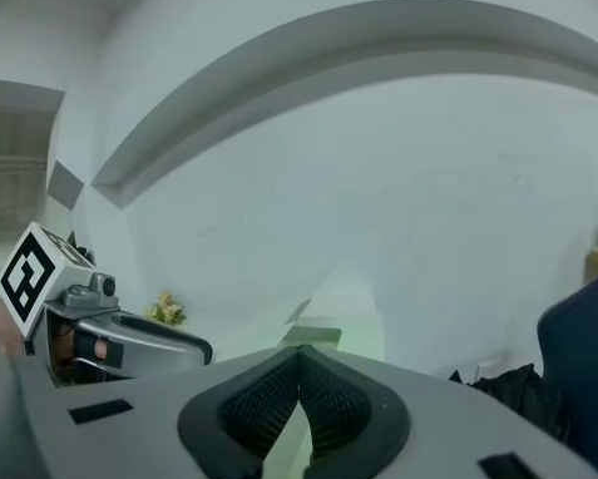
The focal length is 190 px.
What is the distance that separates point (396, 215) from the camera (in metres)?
0.461

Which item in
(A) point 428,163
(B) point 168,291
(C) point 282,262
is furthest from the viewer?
(B) point 168,291

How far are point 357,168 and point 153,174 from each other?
2.678ft

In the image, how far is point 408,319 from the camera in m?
0.478

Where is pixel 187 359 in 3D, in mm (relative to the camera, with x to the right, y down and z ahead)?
(-88, 92, 119)

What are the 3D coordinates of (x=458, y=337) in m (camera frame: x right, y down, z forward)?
(0.494, 0.295, 0.437)

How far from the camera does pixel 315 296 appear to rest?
549 millimetres

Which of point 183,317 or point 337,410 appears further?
point 183,317

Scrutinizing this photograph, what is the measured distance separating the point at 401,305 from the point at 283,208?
0.438 m

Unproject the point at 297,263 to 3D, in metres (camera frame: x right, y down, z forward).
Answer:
(-0.004, 0.072, 0.552)

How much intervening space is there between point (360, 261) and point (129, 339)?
1.629ft

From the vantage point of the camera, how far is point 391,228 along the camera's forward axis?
1.535ft

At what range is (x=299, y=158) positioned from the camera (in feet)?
1.691

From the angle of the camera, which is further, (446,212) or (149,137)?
(149,137)

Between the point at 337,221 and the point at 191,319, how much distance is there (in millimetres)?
606

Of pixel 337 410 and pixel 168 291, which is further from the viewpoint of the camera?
pixel 168 291

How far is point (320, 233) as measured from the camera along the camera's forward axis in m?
0.524

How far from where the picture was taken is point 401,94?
41.3 centimetres

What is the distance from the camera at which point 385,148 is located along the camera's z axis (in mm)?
448

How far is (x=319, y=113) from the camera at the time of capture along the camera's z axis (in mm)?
483

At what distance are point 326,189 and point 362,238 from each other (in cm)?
16.4

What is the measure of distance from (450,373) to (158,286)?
1.248 m

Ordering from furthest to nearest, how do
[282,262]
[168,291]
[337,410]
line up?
[168,291] → [282,262] → [337,410]
